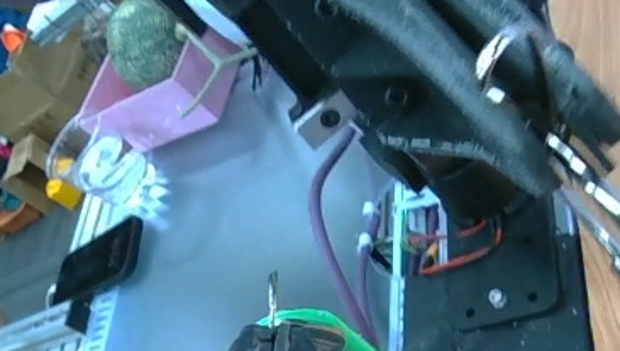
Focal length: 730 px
Q1. Find the depth of pixel [407, 195]. Reply in plain English.
A1. About 55.0 centimeters from the camera.

Q2. Quick one: depth of pixel [14, 90]? Reply in plain English.
A2. About 283.6 centimeters from the camera.

Q3. Which has more distance from the camera: pixel [22, 234] or pixel [110, 131]? Reply in plain English.
A3. Pixel [22, 234], I'd say.

Q4. Does the camera see pixel [248, 290] from a shorter distance than pixel [527, 139]? Yes or no?
A4. no

Q5. What distance separates pixel [432, 44] from the camera? Reply in plain English.
A5. Its depth is about 14.3 centimeters.

Q6. How far are pixel [14, 90] and pixel [432, 44] from each other? Reply in plain English.
A6. Approximately 295.7 centimeters.

